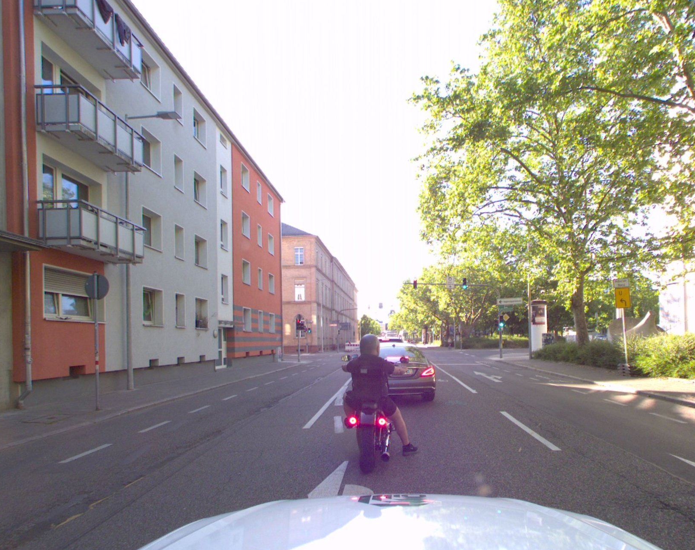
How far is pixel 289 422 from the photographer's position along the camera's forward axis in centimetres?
772

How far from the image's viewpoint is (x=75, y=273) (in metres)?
12.2

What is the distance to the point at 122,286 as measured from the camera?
45.7 feet

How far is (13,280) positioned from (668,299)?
38.9 m

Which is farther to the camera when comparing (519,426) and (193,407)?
(193,407)

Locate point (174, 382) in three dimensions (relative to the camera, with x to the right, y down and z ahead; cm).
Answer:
(-638, 401, 1576)

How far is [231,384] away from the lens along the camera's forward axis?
627 inches

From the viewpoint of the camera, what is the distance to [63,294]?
477 inches

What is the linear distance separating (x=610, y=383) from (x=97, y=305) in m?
15.8

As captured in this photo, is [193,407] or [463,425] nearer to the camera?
[463,425]

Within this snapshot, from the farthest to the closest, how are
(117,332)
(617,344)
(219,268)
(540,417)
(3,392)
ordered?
(219,268) > (617,344) > (117,332) > (3,392) > (540,417)

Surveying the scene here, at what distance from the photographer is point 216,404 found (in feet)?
34.9

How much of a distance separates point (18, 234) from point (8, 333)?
2.23 m

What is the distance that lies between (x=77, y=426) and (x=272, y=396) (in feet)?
15.5

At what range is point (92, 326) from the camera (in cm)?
1245

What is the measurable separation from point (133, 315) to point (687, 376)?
17.6 m

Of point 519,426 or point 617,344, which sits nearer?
point 519,426

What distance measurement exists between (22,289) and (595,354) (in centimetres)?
1955

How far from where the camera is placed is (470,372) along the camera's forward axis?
17659 mm

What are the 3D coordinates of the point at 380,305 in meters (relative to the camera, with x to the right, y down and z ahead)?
(4.33, 3.89, 52.04)

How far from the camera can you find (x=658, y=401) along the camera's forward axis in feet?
29.0

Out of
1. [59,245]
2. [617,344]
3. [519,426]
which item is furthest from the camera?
[617,344]

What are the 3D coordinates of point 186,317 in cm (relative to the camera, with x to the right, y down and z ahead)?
(-656, 182, 1778)
